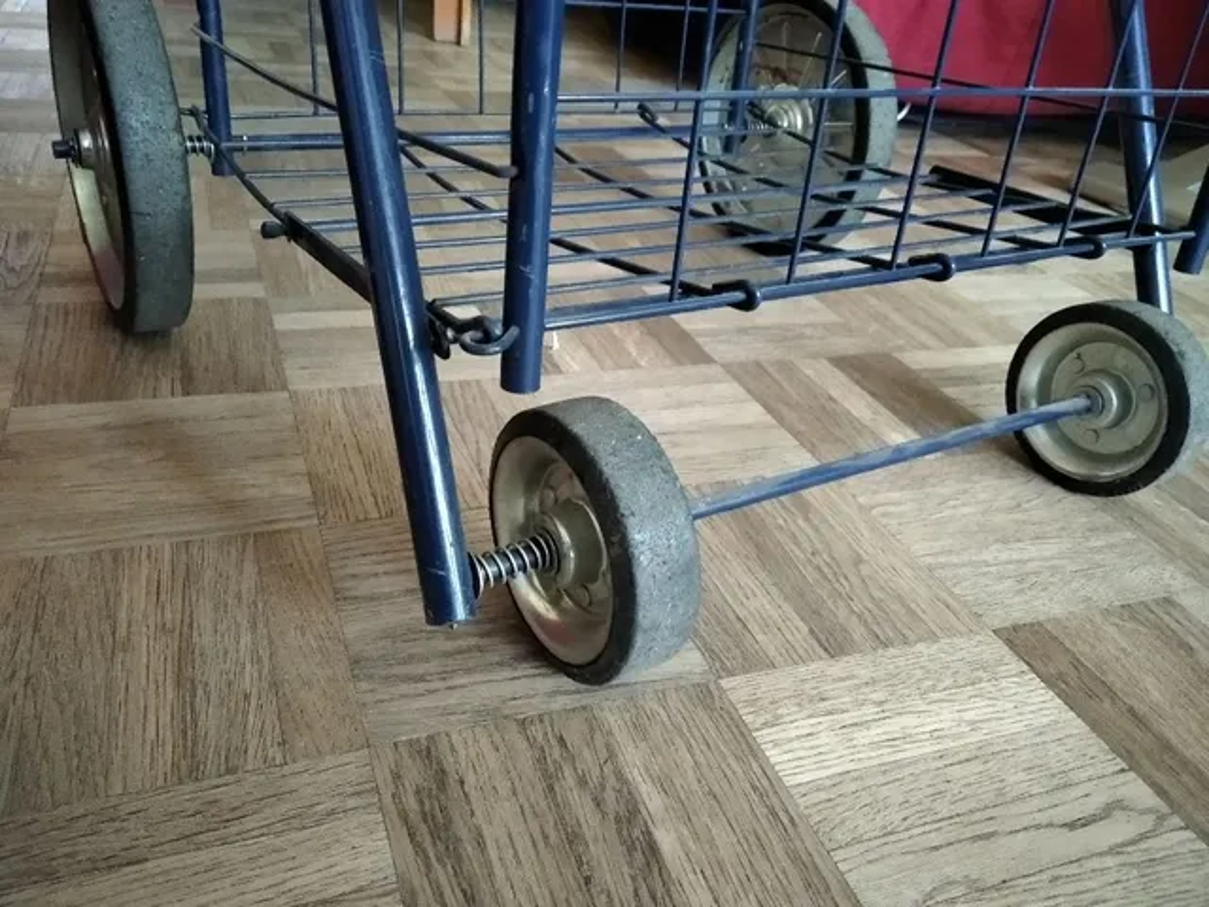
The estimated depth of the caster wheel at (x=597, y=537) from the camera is 23.1 in.
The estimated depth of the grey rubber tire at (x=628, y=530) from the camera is 22.0 in.
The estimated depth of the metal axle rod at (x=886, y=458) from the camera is 26.4 in.
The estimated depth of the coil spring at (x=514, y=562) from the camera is 23.3 in.
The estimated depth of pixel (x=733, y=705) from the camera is 24.8 in.
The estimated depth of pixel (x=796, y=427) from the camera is 34.0 in.
